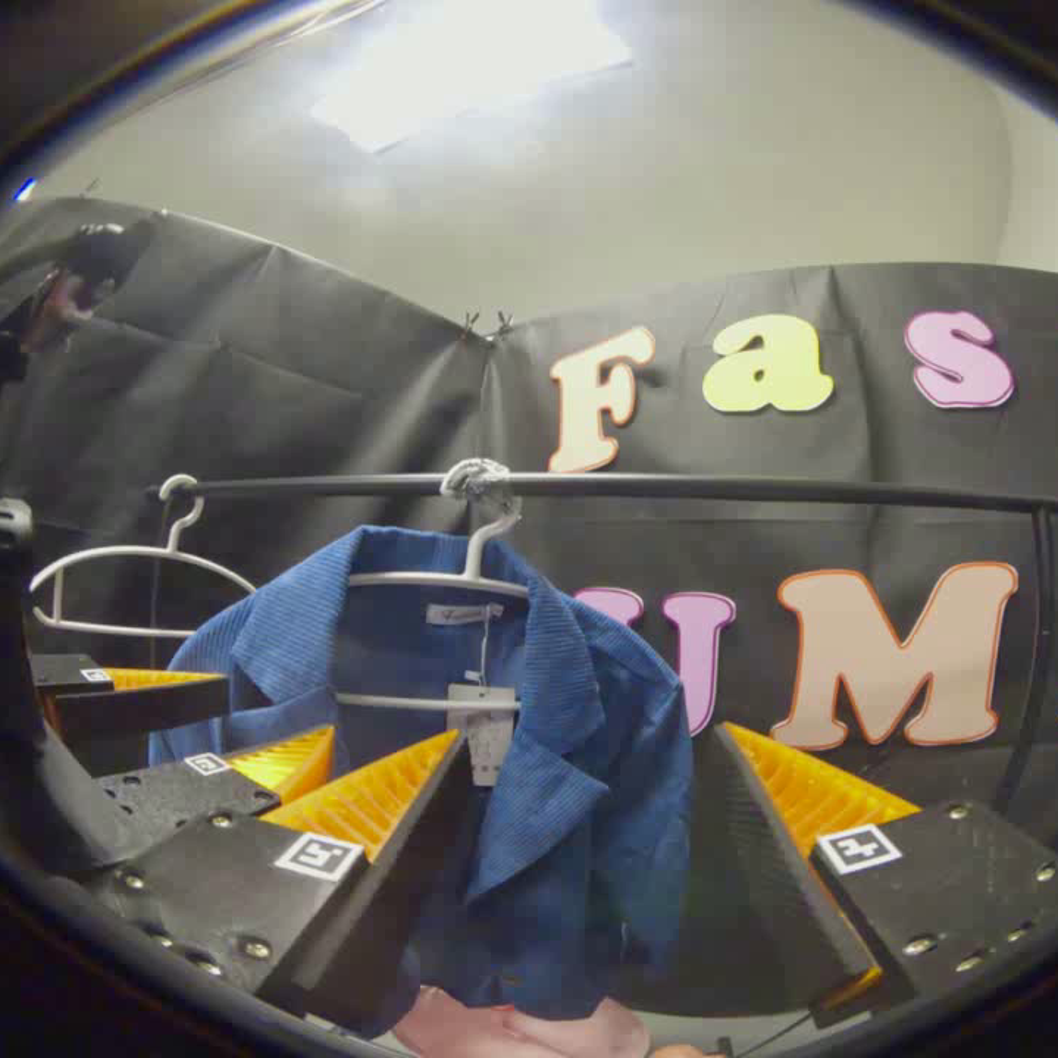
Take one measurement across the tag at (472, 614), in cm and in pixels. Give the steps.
Physical size ≈ 5.1 cm
Endpoints: (426, 614), (500, 614)
Size in pixels = 500 − 426 = 74 px
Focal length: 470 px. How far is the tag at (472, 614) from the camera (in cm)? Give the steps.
Depth = focal length × physical size ÷ size in pixels = 470 × 5.1 ÷ 74 = 32.4 cm
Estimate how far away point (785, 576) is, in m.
0.642
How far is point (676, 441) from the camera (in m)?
0.826
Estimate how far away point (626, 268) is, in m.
1.078
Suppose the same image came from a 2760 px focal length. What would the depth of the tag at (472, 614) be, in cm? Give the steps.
Depth = focal length × physical size ÷ size in pixels = 2760 × 5.1 ÷ 74 = 190.2 cm
